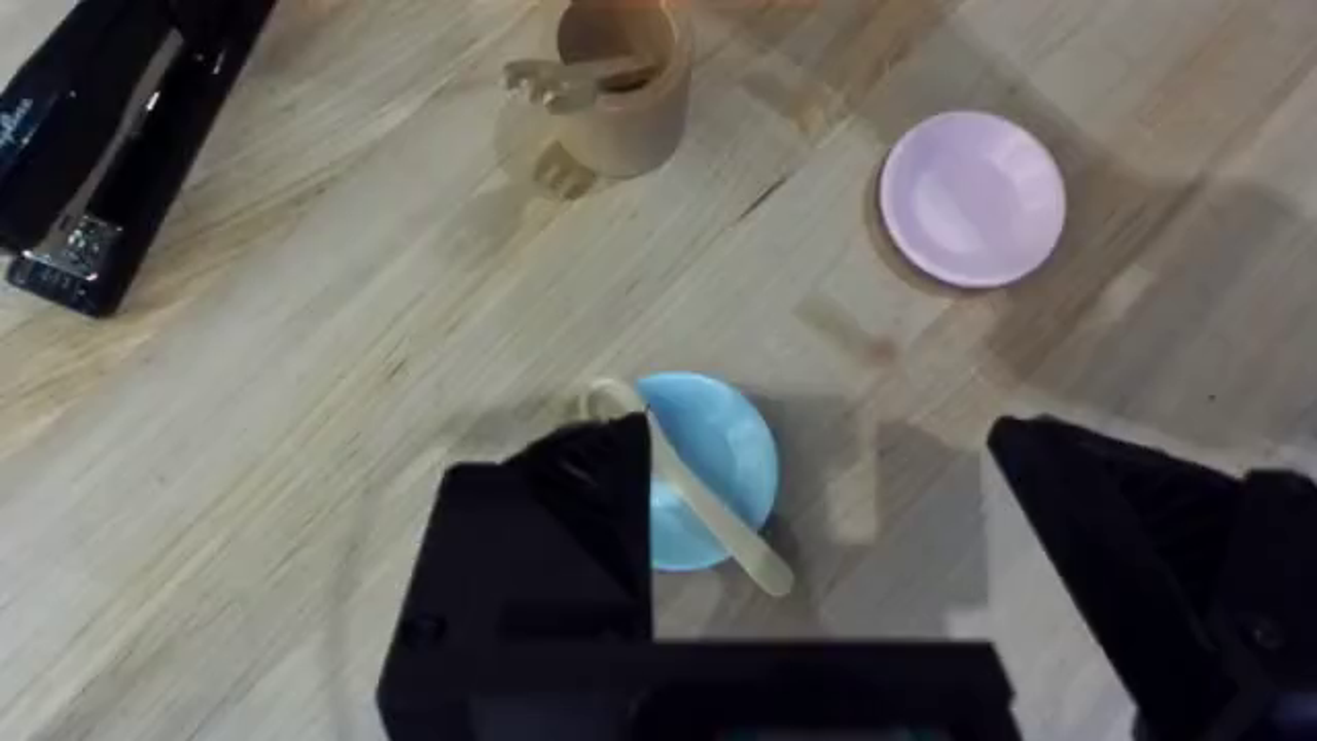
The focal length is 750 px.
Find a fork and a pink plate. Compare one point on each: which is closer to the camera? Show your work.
Fork: pixel (550, 83), depth ~ 27.7 cm
Pink plate: pixel (970, 200), depth ~ 32.8 cm
Depths: 27.7 < 32.8
Closer: fork
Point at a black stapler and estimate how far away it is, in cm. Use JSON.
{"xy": [103, 143], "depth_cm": 28.8}
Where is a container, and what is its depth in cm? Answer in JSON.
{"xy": [626, 103], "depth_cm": 27.6}
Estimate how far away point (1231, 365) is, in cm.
32.3
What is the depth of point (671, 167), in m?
0.33
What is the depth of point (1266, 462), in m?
0.32
